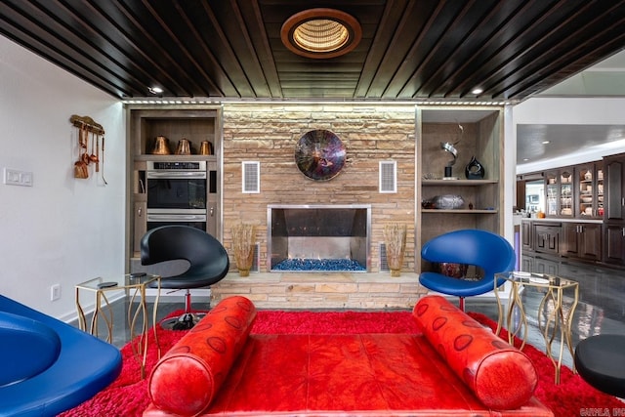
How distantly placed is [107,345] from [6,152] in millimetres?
2177

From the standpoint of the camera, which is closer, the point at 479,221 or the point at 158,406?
the point at 158,406

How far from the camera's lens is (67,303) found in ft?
9.93

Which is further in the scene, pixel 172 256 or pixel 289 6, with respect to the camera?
pixel 172 256

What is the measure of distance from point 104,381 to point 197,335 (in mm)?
320

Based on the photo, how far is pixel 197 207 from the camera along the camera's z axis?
399cm

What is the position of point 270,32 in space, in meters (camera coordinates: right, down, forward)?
(-0.32, -1.35, 2.40)

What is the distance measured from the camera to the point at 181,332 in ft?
8.89

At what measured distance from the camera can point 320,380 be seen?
112 cm

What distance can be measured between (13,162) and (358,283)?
3294mm

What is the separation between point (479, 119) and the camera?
14.0 ft

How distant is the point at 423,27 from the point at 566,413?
8.31 ft

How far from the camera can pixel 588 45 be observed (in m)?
2.54

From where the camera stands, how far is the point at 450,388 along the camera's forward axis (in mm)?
1068

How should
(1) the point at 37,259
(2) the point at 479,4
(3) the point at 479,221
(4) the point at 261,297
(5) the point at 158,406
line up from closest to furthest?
(5) the point at 158,406
(2) the point at 479,4
(1) the point at 37,259
(4) the point at 261,297
(3) the point at 479,221

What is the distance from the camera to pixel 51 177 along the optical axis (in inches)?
112

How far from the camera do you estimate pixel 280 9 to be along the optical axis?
2125 mm

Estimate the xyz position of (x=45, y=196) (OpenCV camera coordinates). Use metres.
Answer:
(-2.38, -0.10, 2.78)

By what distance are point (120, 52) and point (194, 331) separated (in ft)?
8.55

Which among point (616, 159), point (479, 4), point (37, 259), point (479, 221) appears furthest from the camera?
point (616, 159)

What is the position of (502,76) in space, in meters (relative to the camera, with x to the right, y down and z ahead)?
(1.90, -1.32, 3.13)

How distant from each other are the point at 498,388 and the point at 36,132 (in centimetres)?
362

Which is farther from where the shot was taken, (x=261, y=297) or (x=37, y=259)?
(x=261, y=297)
